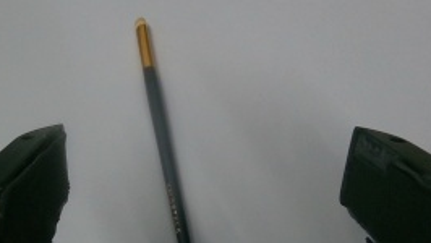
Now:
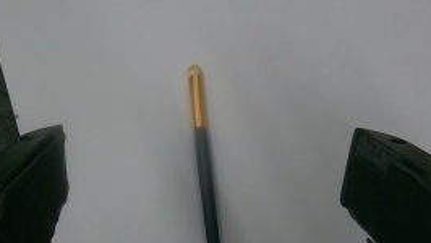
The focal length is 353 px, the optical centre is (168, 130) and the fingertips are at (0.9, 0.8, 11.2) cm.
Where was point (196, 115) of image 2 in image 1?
[144, 58]
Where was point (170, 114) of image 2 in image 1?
[119, 64]
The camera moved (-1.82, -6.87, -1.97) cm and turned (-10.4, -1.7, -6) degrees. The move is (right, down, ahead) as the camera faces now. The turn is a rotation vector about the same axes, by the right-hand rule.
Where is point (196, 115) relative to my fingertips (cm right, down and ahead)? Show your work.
Match in image 1: (144, 58)
Lens distortion: small
Without the rotation = (144, 58) rotated by (10.4, 1.7, 6) degrees = (165, -14)
Shift in y = -14 − 115 = -129 px
Pixels from centre = -14 − 130 = -144 px
Depth = (focal length × move down − pixels from centre × move ahead) ÷ shift = (353 × (-6.87) − (-144) × (-1.97)) ÷ (-129) = (-2425.11 − 283.68) ÷ (-129) = -2708.79 ÷ (-129) = 21.0 cm
Right of the camera = (x − centre x) × depth ÷ focal length = (196 − 168) × 21.0 ÷ 353 = 1.7 cm
Down from the camera = (y − centre y) × depth ÷ focal length = (115 − 130) × 21.0 ÷ 353 = -0.9 cm
Offset = (right, down, depth) − fingertips = (1.7, -0.9, 21.0) − (0.9, 0.8, 11.2) = (0.8, -1.7, 9.8) cm
Between the fingers? no
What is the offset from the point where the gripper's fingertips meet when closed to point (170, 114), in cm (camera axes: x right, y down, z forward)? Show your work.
Match in image 1: (119, 64)
Lens distortion: small
Without the rotation = (119, 64) rotated by (10.4, 1.7, 6) degrees = (138, -10)
Shift in y = -10 − 114 = -124 px
Pixels from centre = -10 − 130 = -140 px
Depth = (focal length × move down − pixels from centre × move ahead) ÷ shift = (353 × (-6.87) − (-140) × (-1.97)) ÷ (-124) = (-2425.11 − 275.8) ÷ (-124) = -2700.91 ÷ (-124) = 21.8 cm
Right of the camera = (x − centre x) × depth ÷ focal length = (170 − 168) × 21.8 ÷ 353 = 0.1 cm
Down from the camera = (y − centre y) × depth ÷ focal length = (114 − 130) × 21.8 ÷ 353 = -1.0 cm
Offset = (right, down, depth) − fingertips = (0.1, -1.0, 21.8) − (0.9, 0.8, 11.2) = (-0.8, -1.8, 10.6) cm
Between the fingers? no
